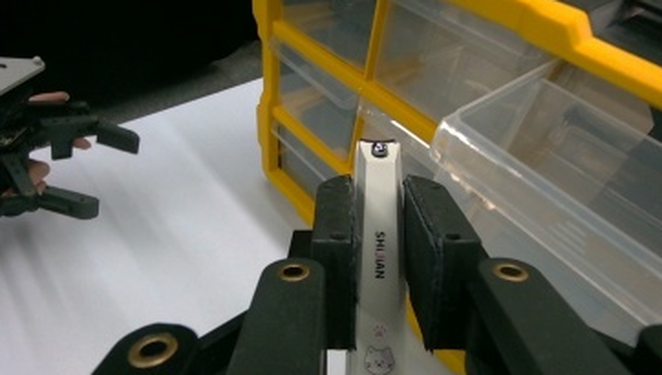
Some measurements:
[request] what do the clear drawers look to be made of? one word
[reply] Plastic
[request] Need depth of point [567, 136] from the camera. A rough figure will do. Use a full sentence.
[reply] The scene depth at point [567, 136] is 0.19 m.
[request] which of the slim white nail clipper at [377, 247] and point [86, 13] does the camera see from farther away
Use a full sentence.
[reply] Depth comparison of the slim white nail clipper at [377, 247] and point [86, 13]: the farther is point [86, 13].
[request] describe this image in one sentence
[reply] Black gripper jaws hold a slim white item with a cat drawing in front of a yellow-framed organizer with clear drawers, with another black gripper and part of a hand at left over a white surface.
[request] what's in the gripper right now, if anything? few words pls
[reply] a slim white object marked SHUIAN
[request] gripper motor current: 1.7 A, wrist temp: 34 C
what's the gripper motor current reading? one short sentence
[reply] The gripper motor current is 1.7 A.
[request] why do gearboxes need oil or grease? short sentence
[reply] Lubricant cuts friction and wear between the gear teeth and helps carry away heat.
